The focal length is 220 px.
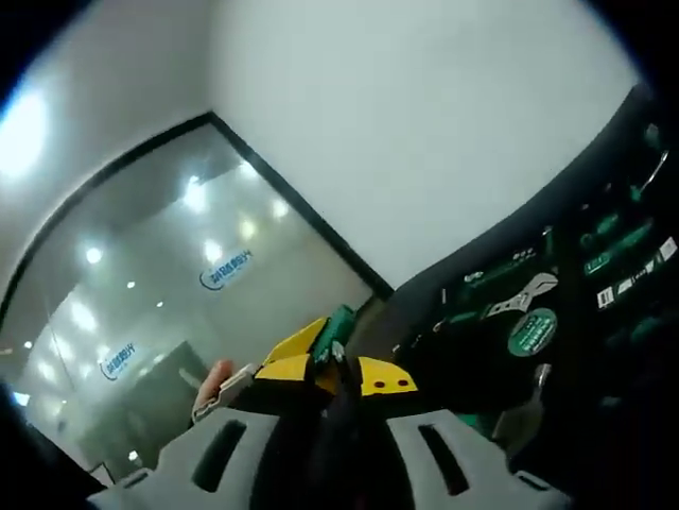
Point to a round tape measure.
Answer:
(533, 332)

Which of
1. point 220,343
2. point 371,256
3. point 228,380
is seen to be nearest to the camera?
point 228,380

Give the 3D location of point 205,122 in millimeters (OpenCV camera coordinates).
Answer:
(-871, -872, 1108)

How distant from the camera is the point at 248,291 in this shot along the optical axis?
810mm

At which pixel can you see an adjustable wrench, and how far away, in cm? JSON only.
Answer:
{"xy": [522, 292], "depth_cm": 18.2}

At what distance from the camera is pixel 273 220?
97.1 centimetres

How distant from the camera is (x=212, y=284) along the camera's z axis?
2.529 ft

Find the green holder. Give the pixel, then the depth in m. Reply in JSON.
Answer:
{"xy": [337, 325], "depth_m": 0.154}

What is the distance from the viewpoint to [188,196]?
0.876 meters

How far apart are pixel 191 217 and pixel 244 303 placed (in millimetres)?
465

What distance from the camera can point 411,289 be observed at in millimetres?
701

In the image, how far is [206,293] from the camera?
0.747 metres

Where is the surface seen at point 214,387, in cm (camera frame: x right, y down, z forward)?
(-8.9, 9.7, 12.5)

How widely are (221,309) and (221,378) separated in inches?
28.29

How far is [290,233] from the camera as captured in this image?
972mm

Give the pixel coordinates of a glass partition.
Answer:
(159, 308)

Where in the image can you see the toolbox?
[594,351]

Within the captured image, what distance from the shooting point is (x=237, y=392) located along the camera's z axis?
123 mm

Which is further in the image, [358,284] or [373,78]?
[358,284]

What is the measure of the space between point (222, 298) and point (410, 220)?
2.391ft

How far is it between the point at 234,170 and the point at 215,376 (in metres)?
1.119

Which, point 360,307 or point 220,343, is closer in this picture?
point 220,343
